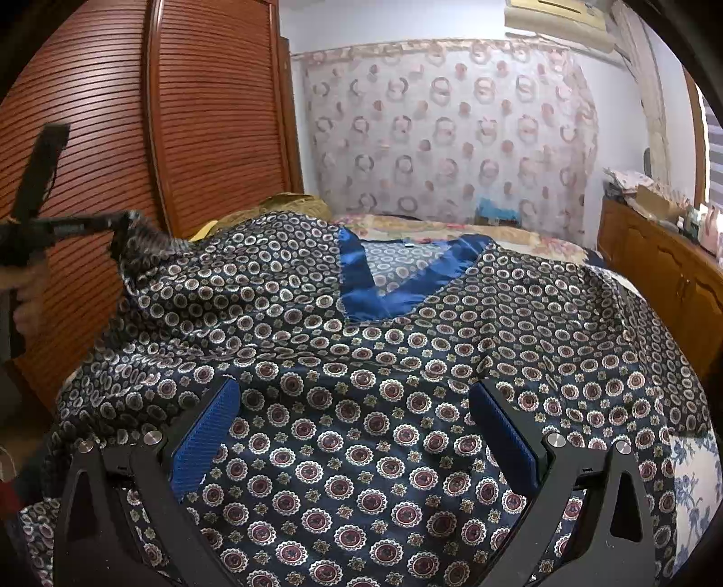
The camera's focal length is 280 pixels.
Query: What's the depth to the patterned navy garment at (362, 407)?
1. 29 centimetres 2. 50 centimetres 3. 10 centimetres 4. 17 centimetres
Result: 4
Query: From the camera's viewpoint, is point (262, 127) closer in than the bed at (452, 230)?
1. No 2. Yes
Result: 2
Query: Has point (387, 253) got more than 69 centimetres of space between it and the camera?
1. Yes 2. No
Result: 2
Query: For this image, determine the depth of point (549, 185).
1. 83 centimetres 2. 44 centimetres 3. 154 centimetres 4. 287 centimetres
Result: 3
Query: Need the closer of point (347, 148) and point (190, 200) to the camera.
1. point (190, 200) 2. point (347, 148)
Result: 1
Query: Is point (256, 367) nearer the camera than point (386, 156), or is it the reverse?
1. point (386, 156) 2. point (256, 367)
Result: 2
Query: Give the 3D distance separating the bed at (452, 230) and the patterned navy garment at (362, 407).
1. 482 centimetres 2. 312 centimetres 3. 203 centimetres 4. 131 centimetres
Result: 4
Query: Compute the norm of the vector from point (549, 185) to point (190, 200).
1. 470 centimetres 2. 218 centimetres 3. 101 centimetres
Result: 2
